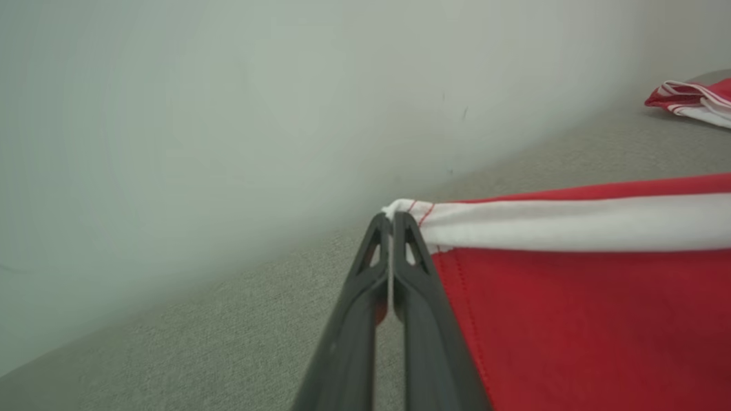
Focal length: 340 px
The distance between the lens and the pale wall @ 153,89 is 322 millimeters.
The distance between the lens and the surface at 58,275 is 357 millimeters.
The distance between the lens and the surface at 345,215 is 463 millimeters.
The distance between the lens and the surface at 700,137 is 322 millimeters.
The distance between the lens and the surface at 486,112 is 480 millimeters.
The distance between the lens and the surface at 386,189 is 471 millimeters.
